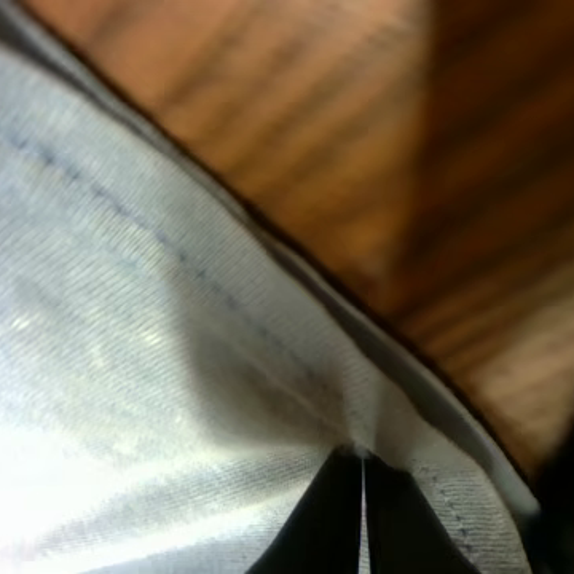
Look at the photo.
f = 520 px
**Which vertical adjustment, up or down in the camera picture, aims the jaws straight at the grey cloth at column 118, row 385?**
up

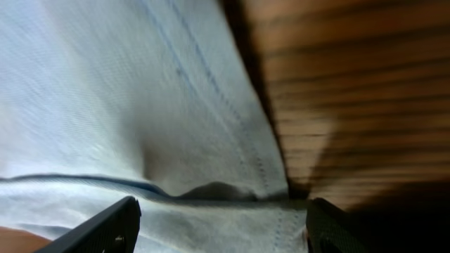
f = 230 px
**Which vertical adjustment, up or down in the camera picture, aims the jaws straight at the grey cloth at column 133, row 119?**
up

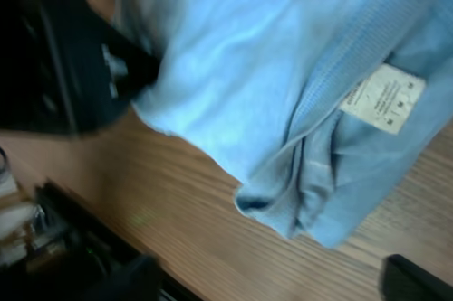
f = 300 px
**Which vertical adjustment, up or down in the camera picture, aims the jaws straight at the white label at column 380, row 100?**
up

